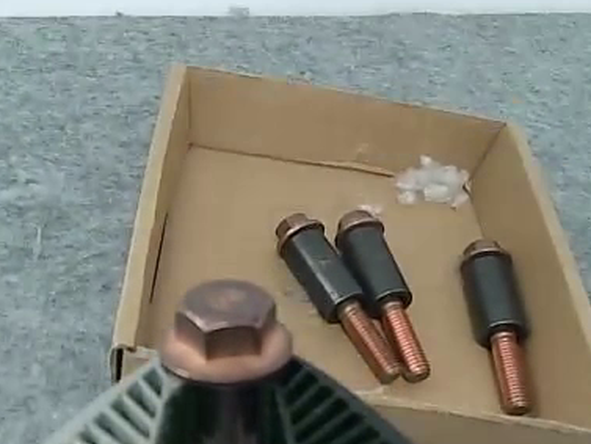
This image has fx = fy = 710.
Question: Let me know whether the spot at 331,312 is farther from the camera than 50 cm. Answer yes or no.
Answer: No.

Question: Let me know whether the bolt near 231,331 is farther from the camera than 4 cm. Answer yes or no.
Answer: Yes.

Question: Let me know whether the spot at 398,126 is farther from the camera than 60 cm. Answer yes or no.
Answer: No.

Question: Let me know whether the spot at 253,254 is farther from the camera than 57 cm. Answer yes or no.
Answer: No.

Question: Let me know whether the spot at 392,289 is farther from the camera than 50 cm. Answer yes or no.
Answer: No.

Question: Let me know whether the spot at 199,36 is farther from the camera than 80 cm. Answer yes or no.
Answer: No.

